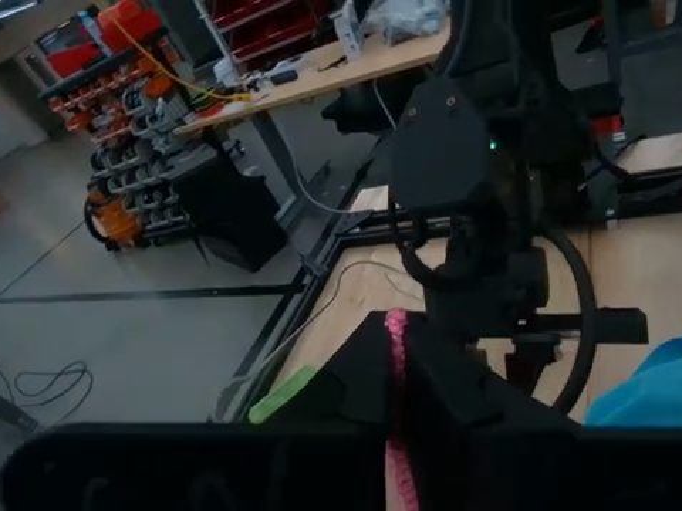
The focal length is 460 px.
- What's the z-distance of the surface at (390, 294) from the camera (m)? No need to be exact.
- 0.67 metres.
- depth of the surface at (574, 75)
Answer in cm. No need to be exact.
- 274 centimetres.
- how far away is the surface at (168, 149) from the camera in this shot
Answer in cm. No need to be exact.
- 280 centimetres.
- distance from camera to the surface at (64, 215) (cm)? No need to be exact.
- 492 centimetres.
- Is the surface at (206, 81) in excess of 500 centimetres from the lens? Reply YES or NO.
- NO.
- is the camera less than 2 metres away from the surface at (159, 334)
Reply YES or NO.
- NO.
